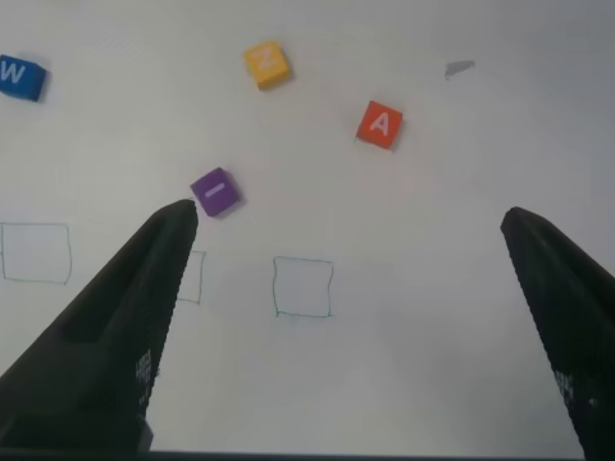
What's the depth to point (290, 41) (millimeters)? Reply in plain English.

Point (290, 41) lies at roughly 363 millimeters from the camera.

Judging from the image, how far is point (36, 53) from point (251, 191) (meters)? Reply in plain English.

The vector from point (36, 53) to point (251, 191) has a length of 0.222 meters.

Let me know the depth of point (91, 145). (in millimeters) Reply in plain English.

Looking through the camera, point (91, 145) is about 359 millimeters away.

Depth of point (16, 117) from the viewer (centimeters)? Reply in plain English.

Seen from the camera, point (16, 117) lies at a depth of 36.1 centimeters.

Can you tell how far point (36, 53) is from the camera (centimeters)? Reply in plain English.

The estimated depth of point (36, 53) from the camera is 36.3 centimeters.

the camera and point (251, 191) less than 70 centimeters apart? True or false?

True

